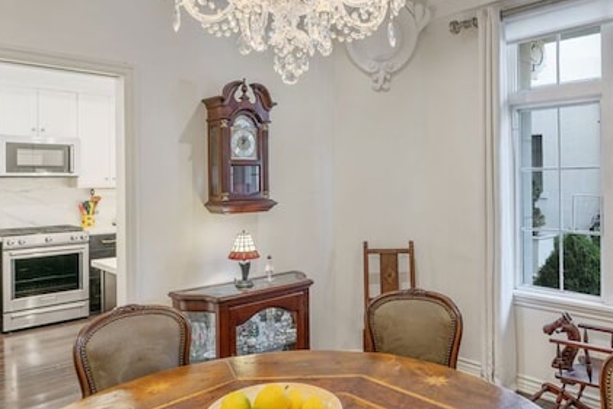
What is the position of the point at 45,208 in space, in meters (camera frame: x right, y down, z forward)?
(-3.02, 0.03, 6.18)

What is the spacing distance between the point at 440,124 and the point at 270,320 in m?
1.90

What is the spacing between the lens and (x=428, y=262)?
12.6ft

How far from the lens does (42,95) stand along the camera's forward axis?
581cm

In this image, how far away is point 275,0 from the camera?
1924 millimetres

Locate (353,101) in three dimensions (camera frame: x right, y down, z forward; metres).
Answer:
(0.38, -0.84, 4.01)

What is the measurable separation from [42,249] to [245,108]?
11.0 feet

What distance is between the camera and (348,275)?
4107 mm

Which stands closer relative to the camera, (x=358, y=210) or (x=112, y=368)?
(x=112, y=368)

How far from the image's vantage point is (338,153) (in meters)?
4.11

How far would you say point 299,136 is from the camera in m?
3.94

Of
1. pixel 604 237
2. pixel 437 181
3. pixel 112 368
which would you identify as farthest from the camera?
pixel 437 181

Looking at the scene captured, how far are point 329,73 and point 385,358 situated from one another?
2589mm

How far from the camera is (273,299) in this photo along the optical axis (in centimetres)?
340

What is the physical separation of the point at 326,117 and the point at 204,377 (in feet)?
8.32

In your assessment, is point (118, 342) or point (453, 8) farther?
point (453, 8)

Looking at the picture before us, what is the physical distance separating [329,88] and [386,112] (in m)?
0.52

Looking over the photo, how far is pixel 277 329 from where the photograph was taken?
3509 millimetres

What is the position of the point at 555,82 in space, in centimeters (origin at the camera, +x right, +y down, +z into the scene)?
(175, -86, 332)

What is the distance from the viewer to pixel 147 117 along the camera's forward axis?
10.4 feet

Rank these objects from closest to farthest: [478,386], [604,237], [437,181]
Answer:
[478,386] < [604,237] < [437,181]

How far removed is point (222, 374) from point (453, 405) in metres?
0.89
